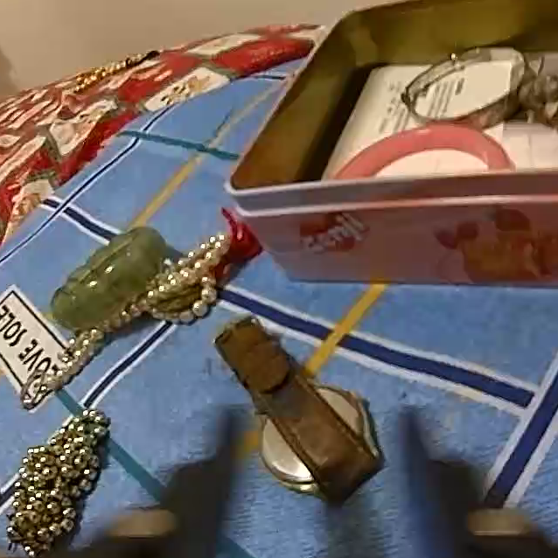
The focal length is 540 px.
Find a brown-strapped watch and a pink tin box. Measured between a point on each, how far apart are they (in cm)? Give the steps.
Brown-strapped watch: pixel (311, 425), depth ≈ 15.0 cm
Pink tin box: pixel (521, 232), depth ≈ 15.0 cm
Gap in the image plane ≈ 8.3 cm
Depth gap = 15.0 - 15.0 = 0.0 cm
Straight-line distance = sqrt(gap in the image plane^2 + depth gap^2) = sqrt(8.3^2 + 0.0^2) = 8.3 cm
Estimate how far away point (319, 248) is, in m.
0.193
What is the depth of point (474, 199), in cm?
14.8
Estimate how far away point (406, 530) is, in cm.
12.8
